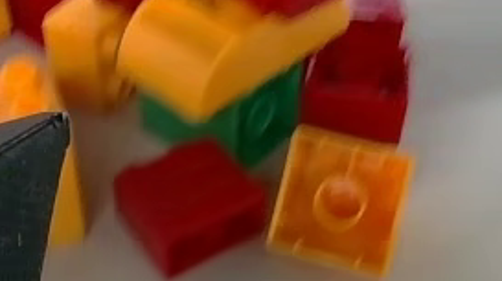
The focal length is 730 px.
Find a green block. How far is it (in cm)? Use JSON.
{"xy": [251, 129], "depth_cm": 20.7}
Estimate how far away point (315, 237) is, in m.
0.185
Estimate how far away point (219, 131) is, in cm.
20.7
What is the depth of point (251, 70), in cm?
18.9
